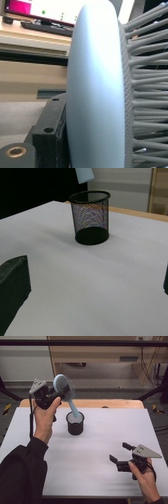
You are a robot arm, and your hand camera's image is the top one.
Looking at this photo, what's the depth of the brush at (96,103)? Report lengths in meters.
0.067 meters.

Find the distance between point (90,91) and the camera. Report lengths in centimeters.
6.8 centimeters.

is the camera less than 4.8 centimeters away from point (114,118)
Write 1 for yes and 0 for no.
0

